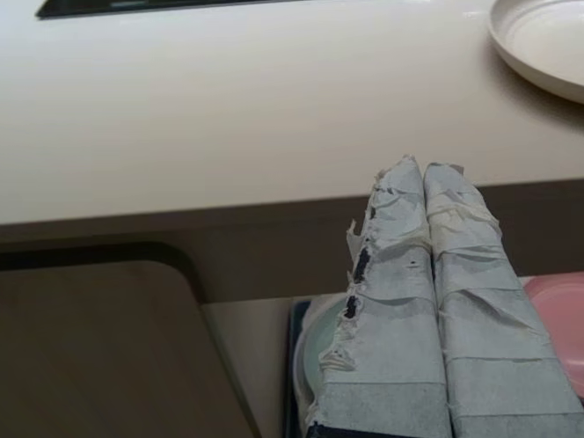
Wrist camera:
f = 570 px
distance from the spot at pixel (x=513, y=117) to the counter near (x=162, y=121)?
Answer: Approx. 0.239 m.
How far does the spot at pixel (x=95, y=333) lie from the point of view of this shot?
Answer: Approx. 0.421 m.
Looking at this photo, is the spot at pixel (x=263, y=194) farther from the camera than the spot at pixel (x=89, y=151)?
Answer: No.
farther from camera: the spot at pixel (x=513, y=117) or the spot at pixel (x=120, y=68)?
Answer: The spot at pixel (x=120, y=68).
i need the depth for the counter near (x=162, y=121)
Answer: Approx. 0.410 m.
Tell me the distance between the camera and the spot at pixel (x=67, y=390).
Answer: Approx. 0.477 m.
